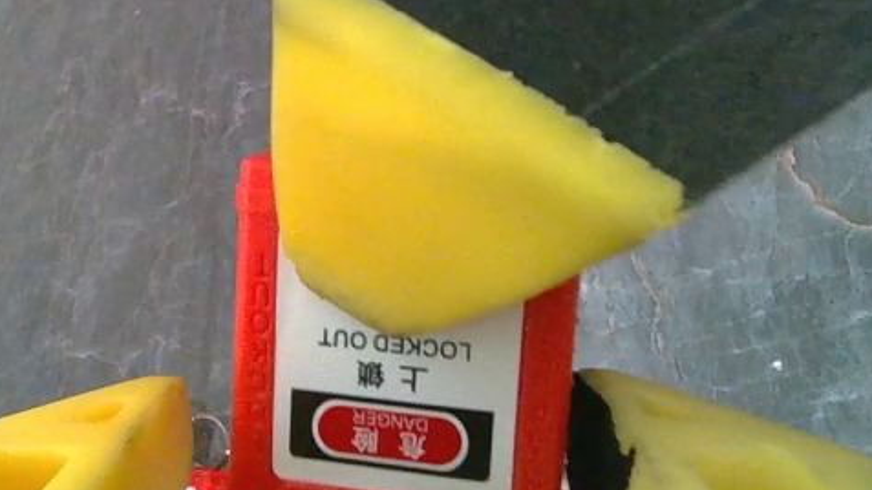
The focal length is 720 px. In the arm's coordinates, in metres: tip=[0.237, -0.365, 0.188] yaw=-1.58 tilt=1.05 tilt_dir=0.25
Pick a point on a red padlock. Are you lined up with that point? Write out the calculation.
Red padlock: pixel (395, 426)
Where the gripper would land if it went straight down: (367, 410)
Gap right in the picture ≈ 0.006 m
Gap up in the picture ≈ -0.003 m
Picture right, in the arm's axes = (cos(yaw), sin(yaw)) = (cos(-1.58), sin(-1.58)) = (-0.009, -1.000)
Picture up, in the arm's axes = (-sin(yaw), cos(yaw)) = (1.000, -0.009)
Move = gap right × picture right + gap up × picture up = 0.006 × (-0.009, -1.000) + (-0.003) × (1.000, -0.009) = (-0.003, -0.006) m
Goal = tip + move = (0.237, -0.365) + (-0.003, -0.006) = (0.234, -0.371) m
Distance to move = √((-0.003)² + (-0.006)²) = 0.007 m
Lined up (within 0.02 m)? 0.007 < 0.02, so yes
